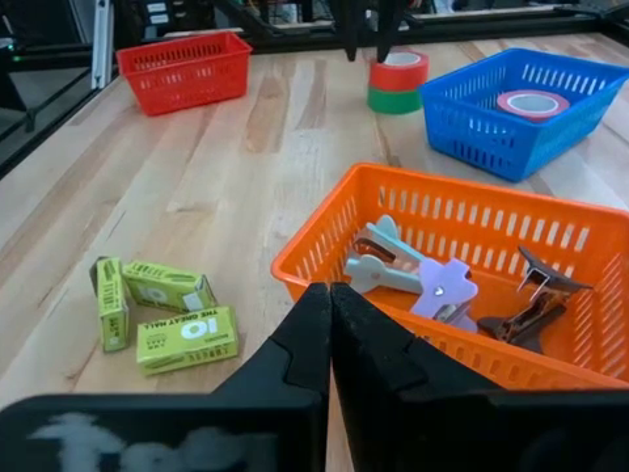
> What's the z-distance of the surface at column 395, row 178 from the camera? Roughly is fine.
10 inches.
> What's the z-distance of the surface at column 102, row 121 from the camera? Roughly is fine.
20 inches.
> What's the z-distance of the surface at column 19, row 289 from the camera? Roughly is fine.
11 inches.
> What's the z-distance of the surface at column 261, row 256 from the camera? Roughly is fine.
12 inches.
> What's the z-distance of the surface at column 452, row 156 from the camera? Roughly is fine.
15 inches.
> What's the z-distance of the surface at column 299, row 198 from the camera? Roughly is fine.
14 inches.
